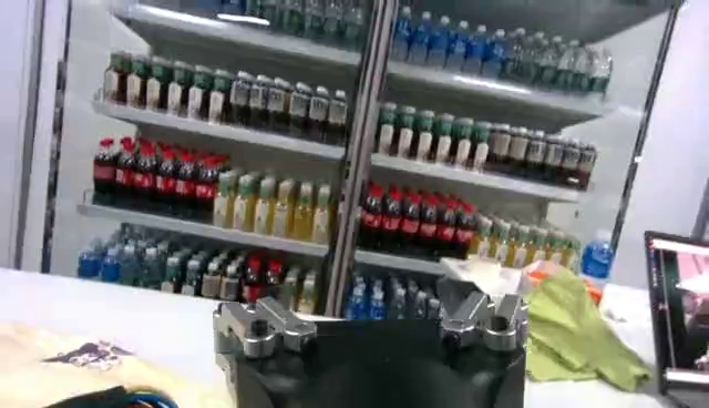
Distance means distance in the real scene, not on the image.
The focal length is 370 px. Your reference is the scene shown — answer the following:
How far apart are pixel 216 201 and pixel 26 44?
144.5 cm

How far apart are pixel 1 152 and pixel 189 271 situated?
54.50 inches

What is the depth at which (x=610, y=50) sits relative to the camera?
4.698 feet

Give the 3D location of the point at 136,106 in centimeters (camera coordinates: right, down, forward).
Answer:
(-79.6, -37.3, 130.2)

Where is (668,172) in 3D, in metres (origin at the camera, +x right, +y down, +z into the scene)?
(1.719, -0.215, 2.012)

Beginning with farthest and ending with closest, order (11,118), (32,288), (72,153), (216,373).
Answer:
(11,118) → (72,153) → (32,288) → (216,373)

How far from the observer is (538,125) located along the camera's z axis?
64.95 inches

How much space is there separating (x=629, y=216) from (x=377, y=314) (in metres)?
1.611

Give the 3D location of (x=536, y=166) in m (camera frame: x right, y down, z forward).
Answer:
(0.692, -0.172, 1.420)

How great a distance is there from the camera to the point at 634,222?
201.6 centimetres

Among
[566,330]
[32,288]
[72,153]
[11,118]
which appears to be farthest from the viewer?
[11,118]

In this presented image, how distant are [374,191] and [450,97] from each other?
0.546 m

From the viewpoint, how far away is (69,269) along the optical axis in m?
1.310

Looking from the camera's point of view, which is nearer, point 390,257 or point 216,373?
point 216,373

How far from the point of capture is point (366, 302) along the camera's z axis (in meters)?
1.397

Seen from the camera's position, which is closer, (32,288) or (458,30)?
(32,288)

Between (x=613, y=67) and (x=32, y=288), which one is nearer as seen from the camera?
(x=32, y=288)

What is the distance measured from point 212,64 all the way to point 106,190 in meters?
0.678

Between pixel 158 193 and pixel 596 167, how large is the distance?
1691mm

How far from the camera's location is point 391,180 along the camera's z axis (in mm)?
1601

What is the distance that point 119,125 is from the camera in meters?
1.406

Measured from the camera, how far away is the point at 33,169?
6.031ft

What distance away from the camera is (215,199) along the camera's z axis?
131.6 cm
